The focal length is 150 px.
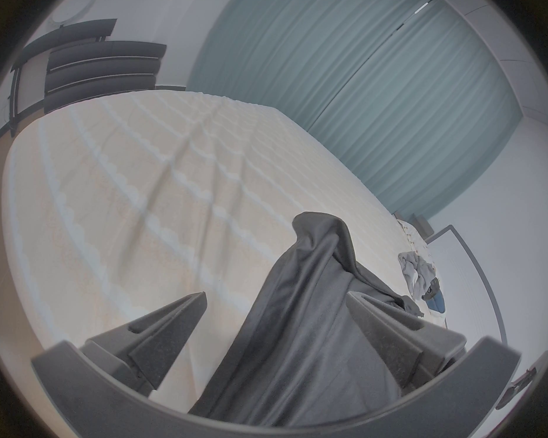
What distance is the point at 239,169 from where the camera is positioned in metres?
0.273

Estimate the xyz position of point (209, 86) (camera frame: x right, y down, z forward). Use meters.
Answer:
(-0.756, -1.547, 1.337)

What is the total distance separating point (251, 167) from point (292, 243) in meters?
0.174

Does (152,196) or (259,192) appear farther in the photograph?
(259,192)

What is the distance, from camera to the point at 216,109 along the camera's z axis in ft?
1.336

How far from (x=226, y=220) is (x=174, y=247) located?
0.240 ft

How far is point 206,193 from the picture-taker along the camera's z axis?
7.83 inches

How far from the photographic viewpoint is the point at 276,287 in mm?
171

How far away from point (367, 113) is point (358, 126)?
0.145 metres

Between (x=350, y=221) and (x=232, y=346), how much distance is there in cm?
43.3

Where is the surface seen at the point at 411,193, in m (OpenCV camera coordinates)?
(1.493, -0.281, 1.288)

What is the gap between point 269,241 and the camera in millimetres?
217

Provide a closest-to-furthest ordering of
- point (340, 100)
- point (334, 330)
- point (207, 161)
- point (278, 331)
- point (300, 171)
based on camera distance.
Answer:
point (278, 331), point (334, 330), point (207, 161), point (300, 171), point (340, 100)

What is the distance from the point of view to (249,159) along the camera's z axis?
1.038 ft

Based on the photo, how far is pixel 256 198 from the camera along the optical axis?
0.254 metres

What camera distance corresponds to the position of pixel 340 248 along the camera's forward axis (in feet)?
0.869

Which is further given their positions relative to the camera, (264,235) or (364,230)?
(364,230)

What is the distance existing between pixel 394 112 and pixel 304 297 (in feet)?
5.463

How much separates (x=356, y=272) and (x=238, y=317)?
241 millimetres

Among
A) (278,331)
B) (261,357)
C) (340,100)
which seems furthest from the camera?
(340,100)

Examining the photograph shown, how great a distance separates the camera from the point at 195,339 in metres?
0.100

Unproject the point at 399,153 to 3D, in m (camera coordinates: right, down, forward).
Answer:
(1.196, -0.632, 1.125)

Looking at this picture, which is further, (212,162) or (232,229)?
(212,162)
